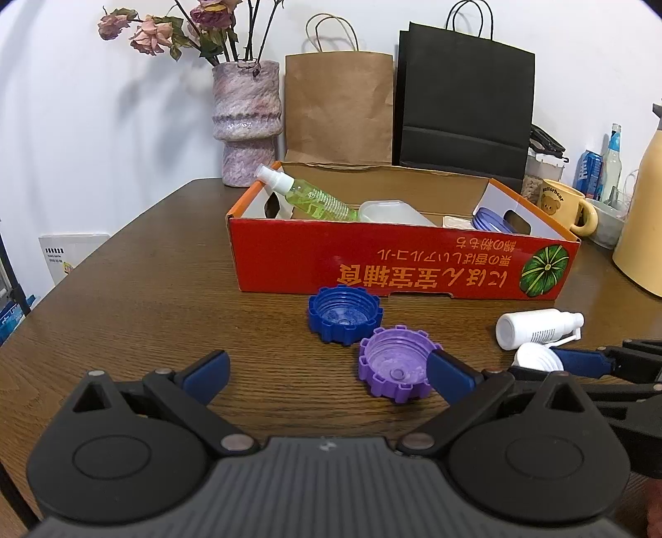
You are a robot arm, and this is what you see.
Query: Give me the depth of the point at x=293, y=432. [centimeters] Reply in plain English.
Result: The point at x=293, y=432 sits 15.7 cm from the camera.
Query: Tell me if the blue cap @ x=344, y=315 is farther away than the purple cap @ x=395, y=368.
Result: Yes.
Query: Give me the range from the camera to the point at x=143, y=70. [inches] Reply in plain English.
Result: The point at x=143, y=70 has a depth from the camera of 20.4 in.
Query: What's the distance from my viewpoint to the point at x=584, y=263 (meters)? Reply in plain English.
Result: The distance between the lens and the point at x=584, y=263 is 0.352 m.
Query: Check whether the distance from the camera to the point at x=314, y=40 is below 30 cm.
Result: No.
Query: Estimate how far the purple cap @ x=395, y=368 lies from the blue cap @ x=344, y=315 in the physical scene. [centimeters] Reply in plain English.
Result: The distance separating the blue cap @ x=344, y=315 and the purple cap @ x=395, y=368 is roughly 6.1 cm.
